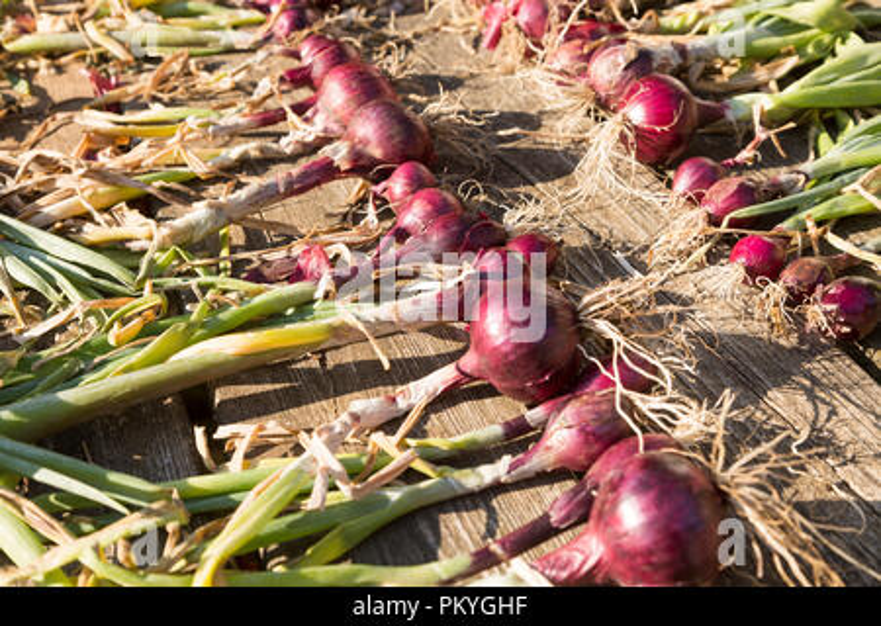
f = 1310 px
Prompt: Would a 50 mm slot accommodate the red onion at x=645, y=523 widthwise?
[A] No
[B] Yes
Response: A

